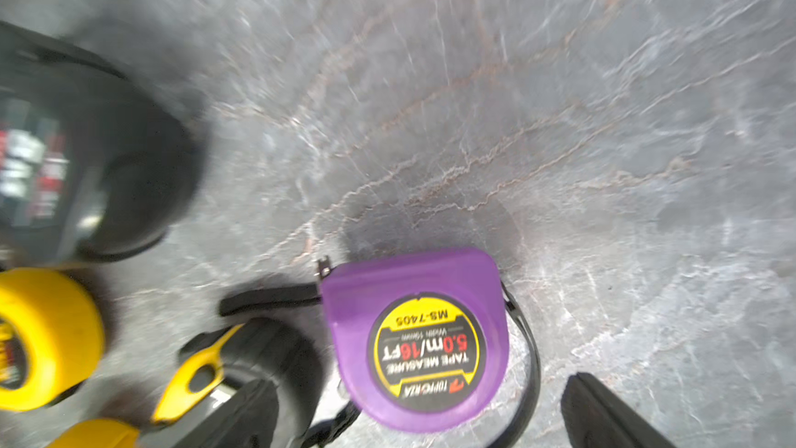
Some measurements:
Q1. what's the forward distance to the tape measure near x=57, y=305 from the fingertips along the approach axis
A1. 4.5 cm

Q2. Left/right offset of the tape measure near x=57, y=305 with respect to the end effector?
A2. 16.3 cm left

